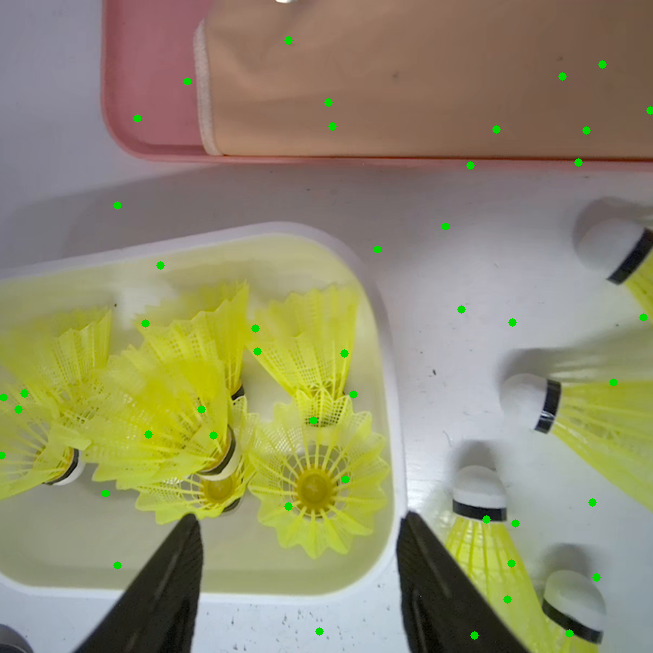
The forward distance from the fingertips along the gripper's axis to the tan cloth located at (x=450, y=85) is 0.157 metres.
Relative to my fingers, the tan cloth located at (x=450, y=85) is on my right.
